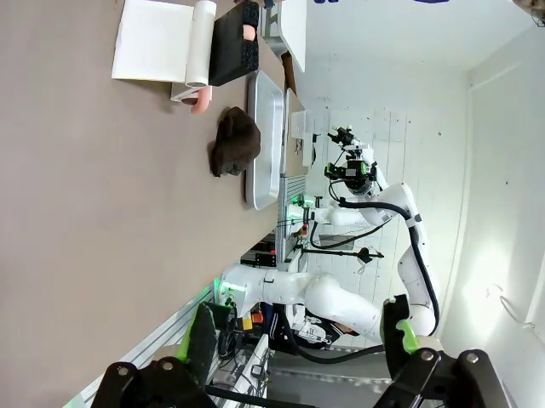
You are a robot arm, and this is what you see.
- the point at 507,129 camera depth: 231 cm
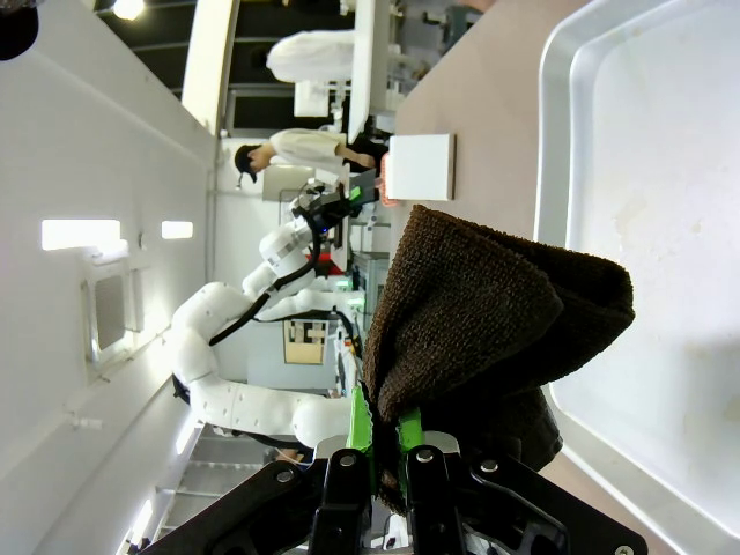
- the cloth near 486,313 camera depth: 11 cm
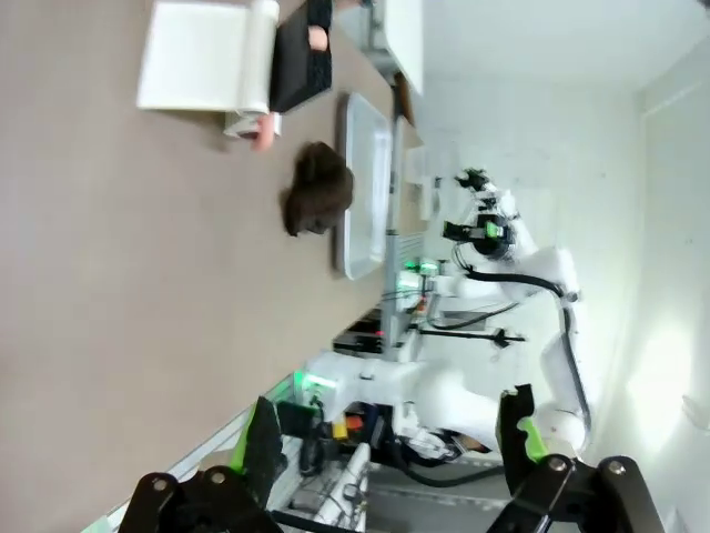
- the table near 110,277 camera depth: 28 cm
